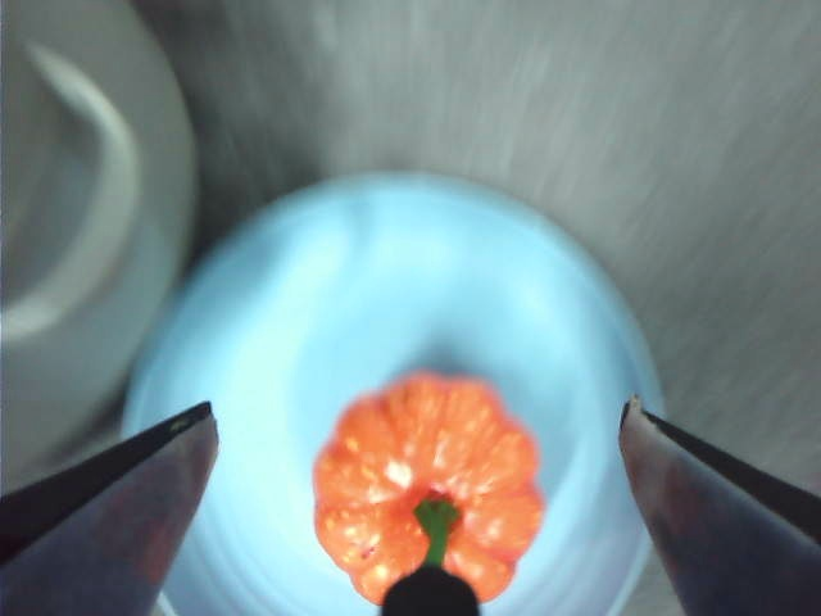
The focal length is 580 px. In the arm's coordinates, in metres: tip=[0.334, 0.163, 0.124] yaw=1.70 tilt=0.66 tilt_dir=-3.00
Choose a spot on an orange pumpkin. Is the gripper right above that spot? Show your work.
Orange pumpkin: pixel (426, 502)
Going straight down, the gripper lands at: (419, 435)
Error right in the image ≈ 0.002 m
Error up in the image ≈ -0.020 m
Image right, in the arm's axes = (cos(yaw), sin(yaw)) = (cos(1.70), sin(1.70)) = (-0.129, 0.992)
Image up, in the arm's axes = (-sin(yaw), cos(yaw)) = (-0.992, -0.129)
Move = error right × image right + error up × image up = 0.002 × (-0.129, 0.992) + (-0.020) × (-0.992, -0.129) = (0.020, 0.005) m
Target = tip + move = (0.334, 0.163) + (0.020, 0.005) = (0.354, 0.168) m
Distance to move = √(0.020² + 0.005²) = 0.021 m
Lined up (within 0.02 m)? 0.021 ≥ 0.02, so no
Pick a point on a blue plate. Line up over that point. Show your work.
Blue plate: pixel (386, 295)
Going straight down, the gripper lands at: (419, 435)
Error right in the image ≈ -0.016 m
Error up in the image ≈ 0.064 m
Image right, in the arm's axes = (cos(yaw), sin(yaw)) = (cos(1.70), sin(1.70)) = (-0.129, 0.992)
Image up, in the arm's axes = (-sin(yaw), cos(yaw)) = (-0.992, -0.129)
Move = error right × image right + error up × image up = -0.016 × (-0.129, 0.992) + 0.064 × (-0.992, -0.129) = (-0.061, -0.024) m
Target = tip + move = (0.334, 0.163) + (-0.061, -0.024) = (0.273, 0.139) m
Distance to move = √((-0.061)² + (-0.024)²) = 0.066 m
Lined up before the move (within 0.02 m)? 0.066 ≥ 0.02, so no
